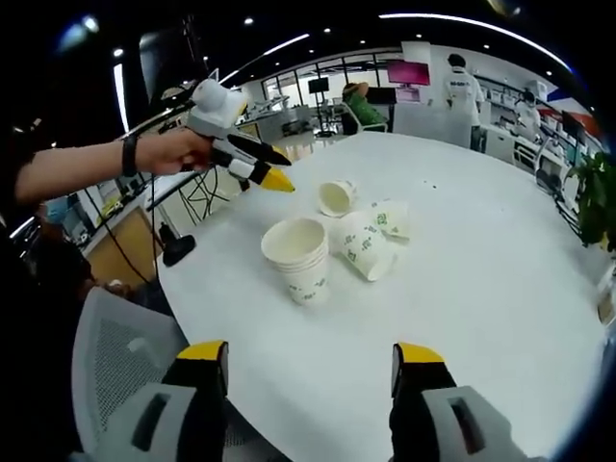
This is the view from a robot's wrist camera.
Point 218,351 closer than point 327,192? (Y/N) Y.
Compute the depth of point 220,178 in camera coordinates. 318.4 centimetres.
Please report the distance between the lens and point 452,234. 31.0 centimetres.
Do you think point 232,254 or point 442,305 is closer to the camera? Point 442,305.
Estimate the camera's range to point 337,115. 391.3 centimetres.
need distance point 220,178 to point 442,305 364.8 centimetres.
